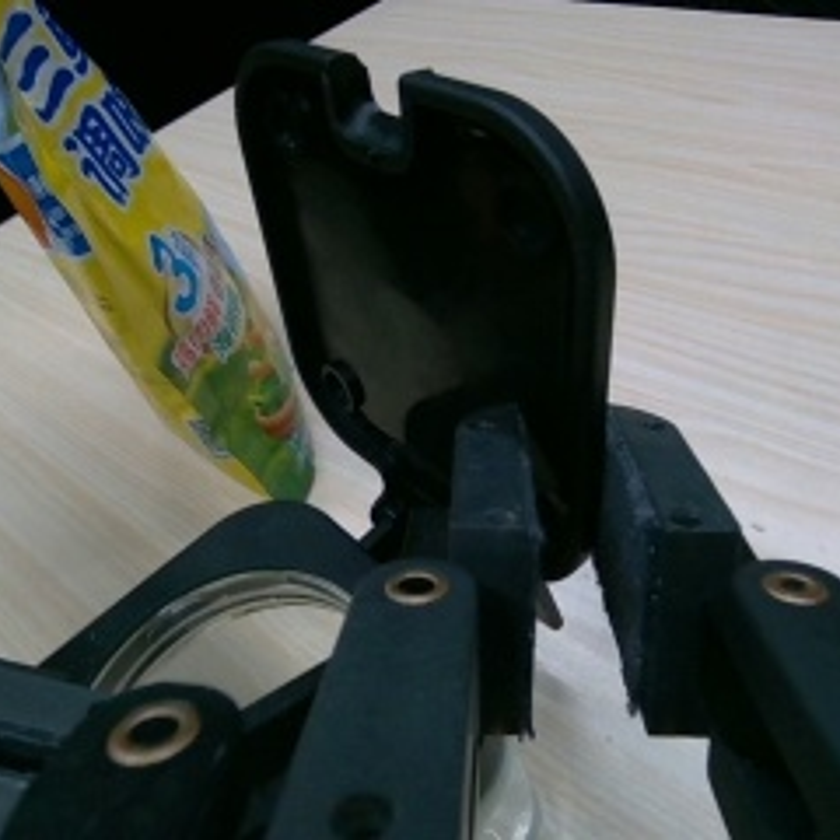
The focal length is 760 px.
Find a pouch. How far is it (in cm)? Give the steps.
Location: (155, 246)
Endpoints: (59, 275), (189, 186)
Size in pixels = sqrt((189 - 59)^2 + (275 - 186)^2) = 158 px
Real size: about 4.4 cm
Depth = focal length * real size / size in pixels = 760 * 4.4 / 158 = 21.2 cm
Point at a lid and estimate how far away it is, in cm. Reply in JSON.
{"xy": [453, 264], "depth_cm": 9.2}
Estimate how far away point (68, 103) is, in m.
0.182
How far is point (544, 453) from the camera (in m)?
0.096
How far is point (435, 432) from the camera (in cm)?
12.3
